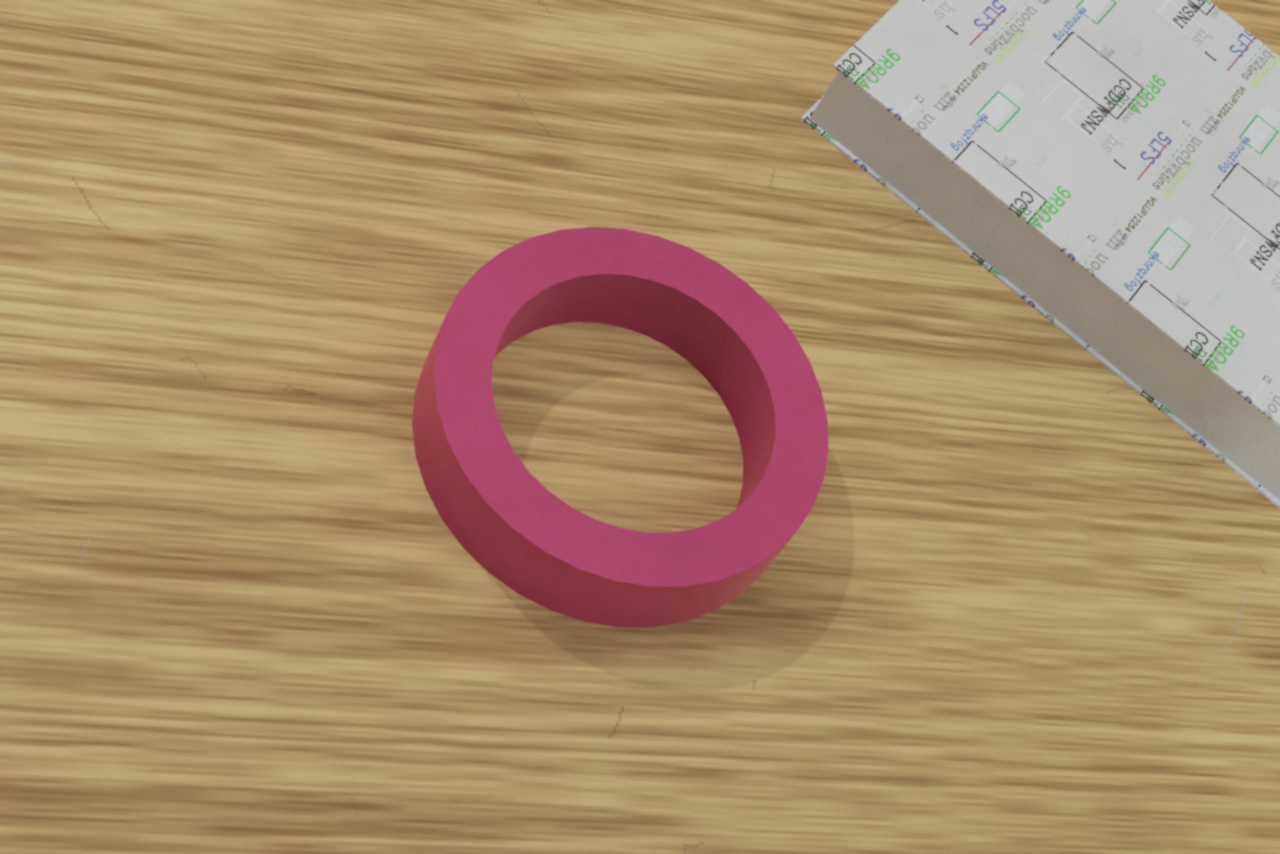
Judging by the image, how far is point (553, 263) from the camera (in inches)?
22.97

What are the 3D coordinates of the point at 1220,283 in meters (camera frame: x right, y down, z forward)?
(0.169, -0.042, 0.653)

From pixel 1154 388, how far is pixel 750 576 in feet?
0.521

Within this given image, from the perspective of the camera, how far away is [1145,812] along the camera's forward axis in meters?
0.586

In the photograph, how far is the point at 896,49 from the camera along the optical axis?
0.659m

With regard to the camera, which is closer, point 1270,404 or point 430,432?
point 430,432

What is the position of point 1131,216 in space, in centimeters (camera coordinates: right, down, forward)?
(14.4, -6.2, 65.5)

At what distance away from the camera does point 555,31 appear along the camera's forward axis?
65.6 cm

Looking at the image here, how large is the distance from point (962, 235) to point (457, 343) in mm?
177

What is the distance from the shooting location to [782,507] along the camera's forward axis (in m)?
0.568

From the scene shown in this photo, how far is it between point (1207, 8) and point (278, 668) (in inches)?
14.74

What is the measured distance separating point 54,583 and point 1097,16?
0.365 meters

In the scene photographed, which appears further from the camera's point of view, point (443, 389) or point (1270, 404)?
point (1270, 404)

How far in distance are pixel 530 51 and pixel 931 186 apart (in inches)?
4.86

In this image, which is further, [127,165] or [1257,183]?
[1257,183]

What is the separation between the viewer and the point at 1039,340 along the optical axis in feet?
2.151

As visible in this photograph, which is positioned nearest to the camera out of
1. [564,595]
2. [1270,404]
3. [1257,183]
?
[564,595]

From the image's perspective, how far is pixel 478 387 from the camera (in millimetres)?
557

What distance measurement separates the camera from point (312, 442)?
56.2 centimetres

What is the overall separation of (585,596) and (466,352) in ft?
0.224

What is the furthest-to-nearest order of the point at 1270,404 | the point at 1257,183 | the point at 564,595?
the point at 1257,183, the point at 1270,404, the point at 564,595

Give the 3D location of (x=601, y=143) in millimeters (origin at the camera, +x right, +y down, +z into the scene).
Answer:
(-11, -81, 640)

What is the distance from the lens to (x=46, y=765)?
50.0 cm
